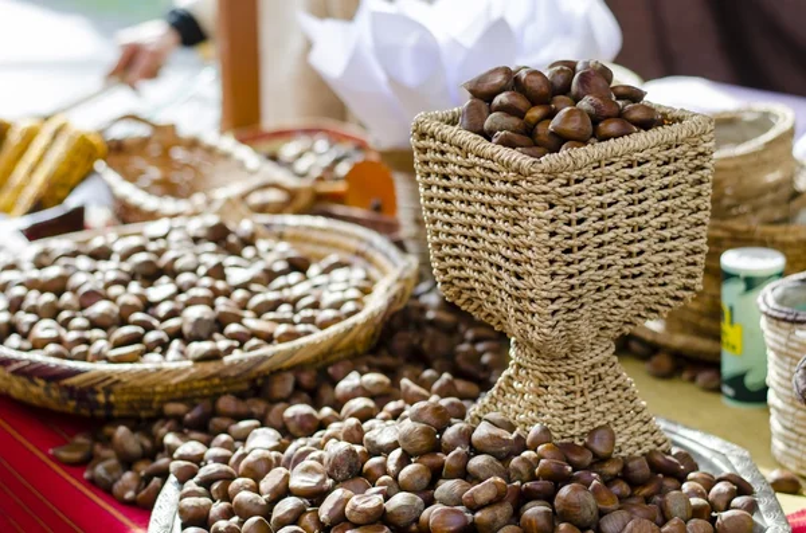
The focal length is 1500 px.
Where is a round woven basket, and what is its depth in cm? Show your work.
Location: (740, 220)
Endpoints: (689, 357), (786, 108)
Size in the image = √((786 − 689)² + (357 − 108)²) = 267 px
Real size ≈ 25.5 cm
Depth = focal length × real size / size in the image = 1500 × 25.5 / 267 = 143.3 cm
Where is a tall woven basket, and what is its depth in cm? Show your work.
Location: (568, 258)
Endpoints: (550, 156), (622, 451)
Size in the image = √((622 − 550)² + (451 − 156)²) = 304 px
Real size ≈ 21.7 cm
Depth = focal length × real size / size in the image = 1500 × 21.7 / 304 = 107.1 cm
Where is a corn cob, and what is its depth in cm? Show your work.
Location: (59, 169)
Endpoints: (15, 215), (96, 133)
Size in the image = √((96 − 15)² + (215 − 133)²) = 115 px
Real size ≈ 14.5 cm
Depth = focal length × real size / size in the image = 1500 × 14.5 / 115 = 189.1 cm
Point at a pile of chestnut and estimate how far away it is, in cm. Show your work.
Location: (554, 106)
Endpoints: (462, 109), (653, 109)
Size in the image = 653 − 462 = 191 px
Real size ≈ 13.7 cm
Depth = focal length × real size / size in the image = 1500 × 13.7 / 191 = 107.6 cm
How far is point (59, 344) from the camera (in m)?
1.38
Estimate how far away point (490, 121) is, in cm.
107.9
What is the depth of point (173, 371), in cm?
129.1
